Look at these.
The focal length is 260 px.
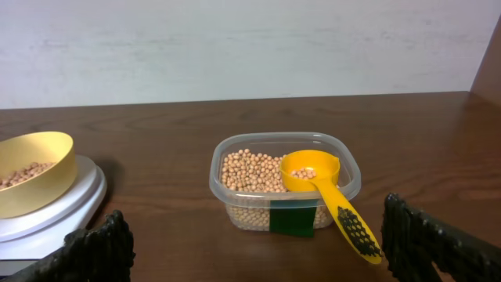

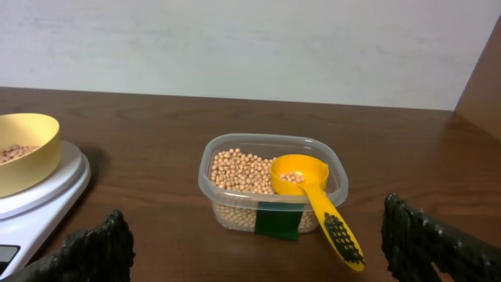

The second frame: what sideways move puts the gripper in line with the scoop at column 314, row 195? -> 0.061m to the right
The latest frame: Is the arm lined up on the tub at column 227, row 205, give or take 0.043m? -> no
